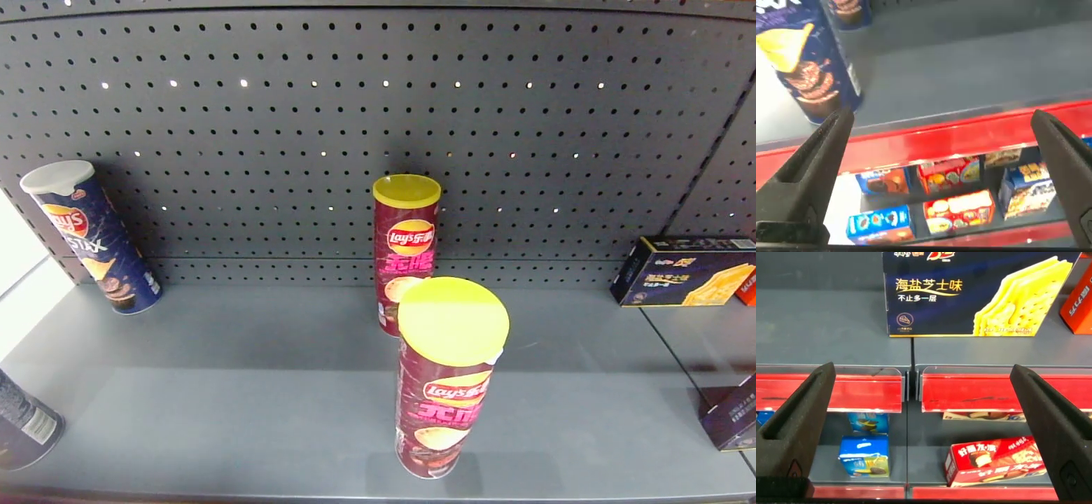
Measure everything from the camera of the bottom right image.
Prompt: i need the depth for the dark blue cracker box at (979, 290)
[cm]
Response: about 20.8 cm

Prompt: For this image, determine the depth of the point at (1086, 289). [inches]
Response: about 9.4 in

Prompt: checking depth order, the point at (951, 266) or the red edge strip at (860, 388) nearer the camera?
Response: the point at (951, 266)

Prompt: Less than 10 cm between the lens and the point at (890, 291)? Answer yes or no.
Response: no

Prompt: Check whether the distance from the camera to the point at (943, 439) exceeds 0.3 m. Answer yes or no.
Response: yes

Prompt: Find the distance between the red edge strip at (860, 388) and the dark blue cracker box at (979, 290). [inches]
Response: about 5.6 in

